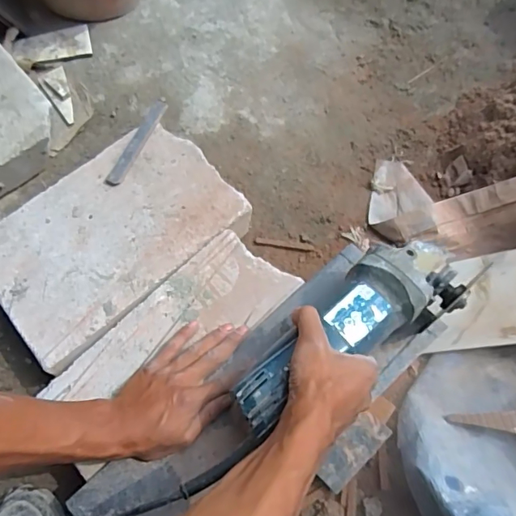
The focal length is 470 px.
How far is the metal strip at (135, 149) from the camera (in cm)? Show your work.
Edge pixels: (163, 101), (109, 186)
True span across the view ≈ 13.6 cm
Apparent span = √((163 − 109)² + (186 − 101)²) = 101 px
Distance = focal length × true span ÷ apparent span = 470 × 13.6 ÷ 101 = 63.3 cm
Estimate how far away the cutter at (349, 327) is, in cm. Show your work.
Edge pixels: (231, 396), (450, 257)
True span across the view ≈ 24.9 cm
Apparent span = √((450 − 231)² + (396 − 257)²) = 259 px
Distance = focal length × true span ÷ apparent span = 470 × 24.9 ÷ 259 = 45.2 cm
